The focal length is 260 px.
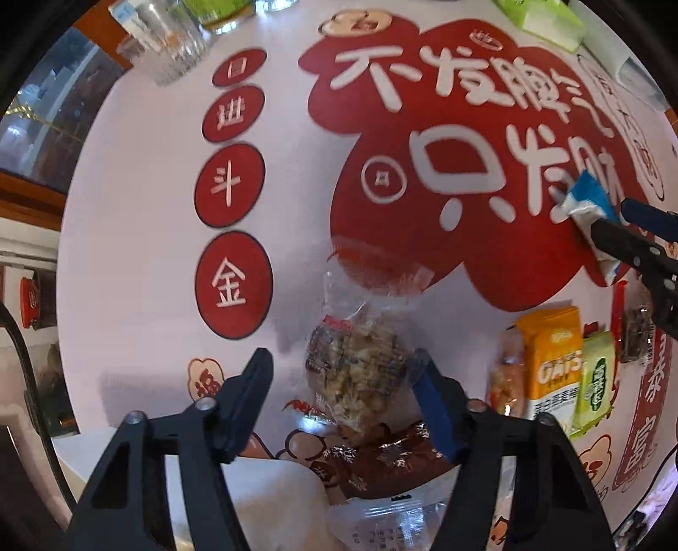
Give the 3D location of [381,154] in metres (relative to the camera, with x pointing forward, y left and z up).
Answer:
(0.137, -0.026, 0.078)

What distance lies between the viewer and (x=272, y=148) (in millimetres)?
147

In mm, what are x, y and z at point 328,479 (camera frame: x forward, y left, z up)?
(129, 6, -118)

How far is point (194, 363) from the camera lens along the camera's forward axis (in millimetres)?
146

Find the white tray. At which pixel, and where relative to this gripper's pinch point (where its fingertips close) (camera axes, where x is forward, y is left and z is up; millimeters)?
[263, 488], offset (-29, 38, -68)

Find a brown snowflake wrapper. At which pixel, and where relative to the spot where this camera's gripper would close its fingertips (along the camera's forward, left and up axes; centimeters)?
[382,462], offset (-1.9, -2.3, -5.6)

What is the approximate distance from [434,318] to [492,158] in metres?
0.107

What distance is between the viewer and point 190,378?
14.6 centimetres

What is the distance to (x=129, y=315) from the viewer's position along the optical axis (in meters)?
0.158

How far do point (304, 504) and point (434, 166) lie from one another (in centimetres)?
19.5

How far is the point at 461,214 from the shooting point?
0.422 feet

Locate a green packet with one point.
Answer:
(598, 386)

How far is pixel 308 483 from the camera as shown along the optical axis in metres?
0.113

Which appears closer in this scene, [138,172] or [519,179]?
[519,179]

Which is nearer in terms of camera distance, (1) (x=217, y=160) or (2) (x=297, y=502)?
(2) (x=297, y=502)

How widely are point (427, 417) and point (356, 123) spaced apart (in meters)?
0.163

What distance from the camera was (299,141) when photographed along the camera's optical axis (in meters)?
0.145

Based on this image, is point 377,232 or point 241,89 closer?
point 377,232

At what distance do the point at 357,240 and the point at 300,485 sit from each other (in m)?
0.136

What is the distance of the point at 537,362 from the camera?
0.098m
